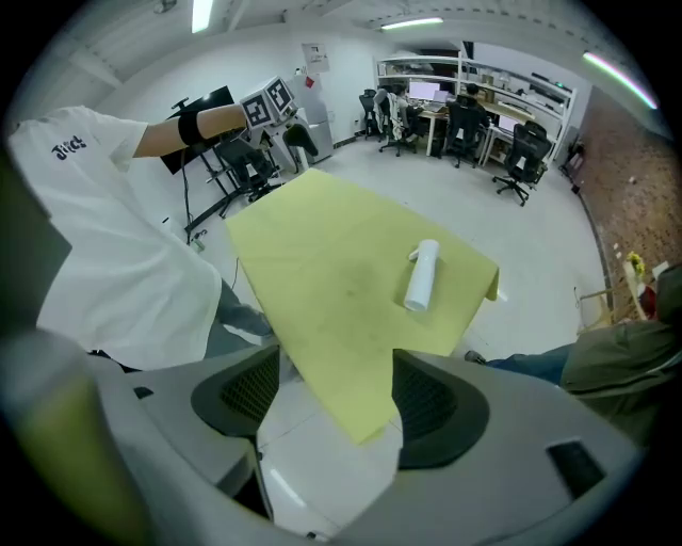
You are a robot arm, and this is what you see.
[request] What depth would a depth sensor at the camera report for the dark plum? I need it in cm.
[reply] I can't see the dark plum here.
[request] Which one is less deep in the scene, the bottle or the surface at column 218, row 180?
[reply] The bottle is closest.
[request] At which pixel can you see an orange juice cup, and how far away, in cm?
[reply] I'd need a view that shows the orange juice cup, and this one doesn't.
